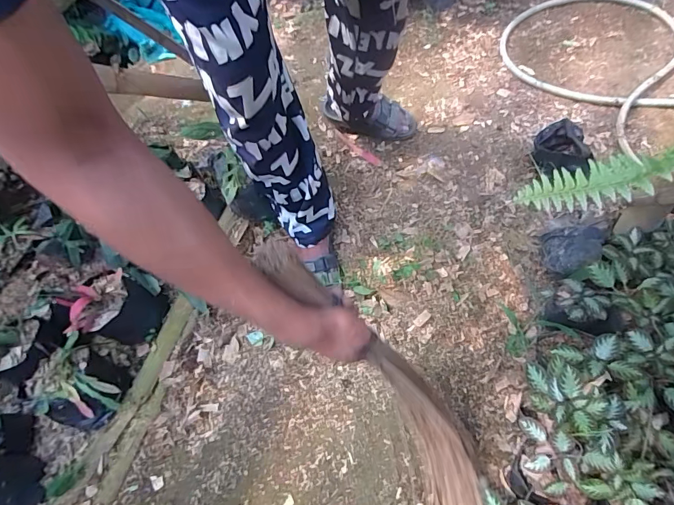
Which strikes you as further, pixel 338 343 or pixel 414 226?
pixel 414 226

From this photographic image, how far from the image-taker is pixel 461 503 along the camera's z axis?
26.15 inches

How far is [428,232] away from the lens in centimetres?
97.7

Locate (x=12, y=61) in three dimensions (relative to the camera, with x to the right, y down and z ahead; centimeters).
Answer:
(-16.3, -9.7, 22.2)

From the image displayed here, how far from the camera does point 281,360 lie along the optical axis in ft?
2.917

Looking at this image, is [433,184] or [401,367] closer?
[401,367]

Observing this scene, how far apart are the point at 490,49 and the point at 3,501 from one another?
5.360 ft

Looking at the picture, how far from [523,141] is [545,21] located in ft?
1.881

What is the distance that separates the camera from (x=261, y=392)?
0.865m

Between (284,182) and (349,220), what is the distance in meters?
0.297

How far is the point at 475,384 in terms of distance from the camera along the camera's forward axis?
789 millimetres

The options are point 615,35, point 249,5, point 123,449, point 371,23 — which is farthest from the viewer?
point 615,35

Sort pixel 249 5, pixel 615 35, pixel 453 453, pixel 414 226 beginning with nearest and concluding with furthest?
1. pixel 249 5
2. pixel 453 453
3. pixel 414 226
4. pixel 615 35

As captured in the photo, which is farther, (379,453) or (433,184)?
(433,184)

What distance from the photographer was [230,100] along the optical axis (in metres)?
0.611

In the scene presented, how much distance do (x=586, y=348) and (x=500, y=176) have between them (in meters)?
0.508

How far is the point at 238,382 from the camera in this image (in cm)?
88.3

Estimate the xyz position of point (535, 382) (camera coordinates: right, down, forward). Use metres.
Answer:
(0.353, 0.231, 0.686)

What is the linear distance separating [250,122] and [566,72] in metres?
1.074

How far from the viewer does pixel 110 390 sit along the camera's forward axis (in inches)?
30.97

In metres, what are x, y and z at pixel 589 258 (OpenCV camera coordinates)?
(0.525, 0.013, 0.793)

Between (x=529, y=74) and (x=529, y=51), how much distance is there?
119 mm

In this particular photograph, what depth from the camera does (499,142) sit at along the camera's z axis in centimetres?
108.6
